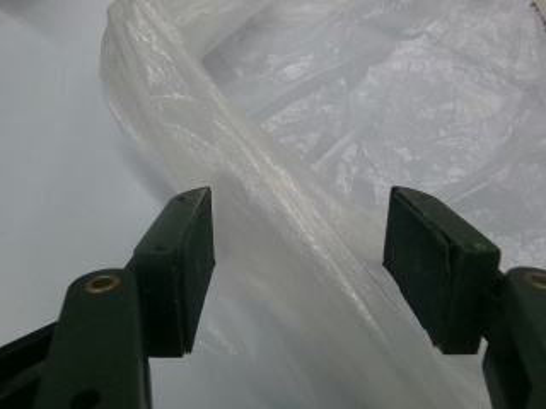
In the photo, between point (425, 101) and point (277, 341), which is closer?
point (277, 341)

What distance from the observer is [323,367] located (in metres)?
0.131

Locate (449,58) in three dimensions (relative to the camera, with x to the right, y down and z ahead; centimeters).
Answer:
(8.5, -7.0, 17.5)

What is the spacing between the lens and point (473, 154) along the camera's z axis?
0.152 meters

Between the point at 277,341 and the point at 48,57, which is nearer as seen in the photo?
the point at 277,341

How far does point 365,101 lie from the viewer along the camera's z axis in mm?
176

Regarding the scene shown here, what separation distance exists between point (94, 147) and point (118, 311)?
16.5 cm

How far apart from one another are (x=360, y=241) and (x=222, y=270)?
58mm

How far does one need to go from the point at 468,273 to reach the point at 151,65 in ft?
0.397

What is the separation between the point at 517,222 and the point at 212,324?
0.403 ft

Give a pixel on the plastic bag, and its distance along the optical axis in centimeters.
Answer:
(447, 109), 16.4 centimeters

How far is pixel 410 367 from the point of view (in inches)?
3.97

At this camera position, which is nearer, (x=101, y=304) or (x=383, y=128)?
(x=101, y=304)

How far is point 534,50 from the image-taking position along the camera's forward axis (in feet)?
0.541

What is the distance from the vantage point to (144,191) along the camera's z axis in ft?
0.597

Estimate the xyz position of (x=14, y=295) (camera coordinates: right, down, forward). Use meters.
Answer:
(-0.119, 0.042, 0.172)

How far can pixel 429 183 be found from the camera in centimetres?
15.1

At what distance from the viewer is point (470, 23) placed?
0.592 feet
